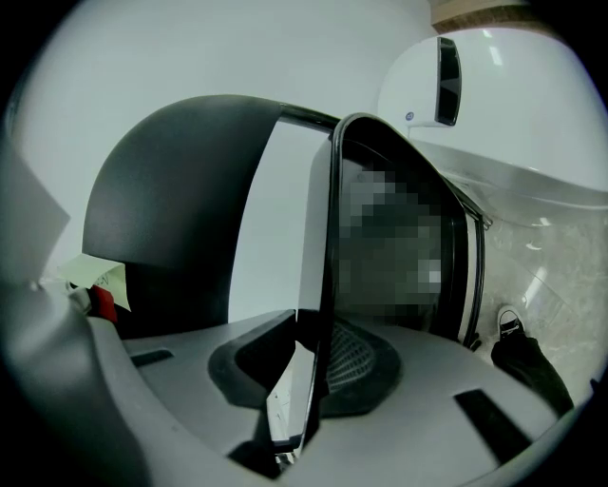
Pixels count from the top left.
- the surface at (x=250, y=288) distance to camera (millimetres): 426
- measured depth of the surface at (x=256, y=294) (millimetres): 433
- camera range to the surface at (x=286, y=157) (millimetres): 411
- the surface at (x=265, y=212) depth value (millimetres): 435
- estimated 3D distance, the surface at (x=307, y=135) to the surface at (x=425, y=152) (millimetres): 330
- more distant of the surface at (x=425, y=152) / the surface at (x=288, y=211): surface at (x=288, y=211)
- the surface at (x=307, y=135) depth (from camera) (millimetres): 389
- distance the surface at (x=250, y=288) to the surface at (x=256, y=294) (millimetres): 27
